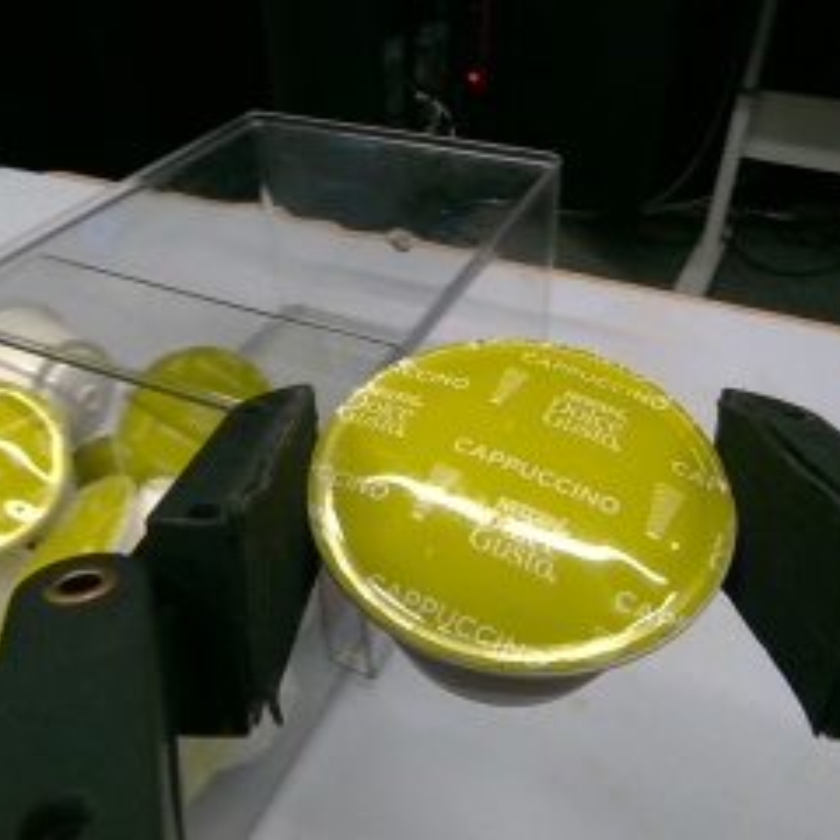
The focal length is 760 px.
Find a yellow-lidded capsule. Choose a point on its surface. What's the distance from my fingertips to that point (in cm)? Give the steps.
Where the fingertips would meet: pixel (513, 463), depth ≈ 11.2 cm
Yellow-lidded capsule: pixel (523, 481), depth ≈ 8.3 cm
Ahead = object depth - fingertip depth = 8.3 - 11.2 = -2.9 cm
Right of the fingertips ≈ -0.1 cm
Down from the fingertips ≈ 0.0 cm
Total distance = √(ahead² + right² + down²) = √((-2.9)² + (-0.1)² + 0.0²) = 2.9 cm
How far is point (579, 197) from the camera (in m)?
1.626
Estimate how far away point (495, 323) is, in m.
0.284
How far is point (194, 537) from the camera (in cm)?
6.7
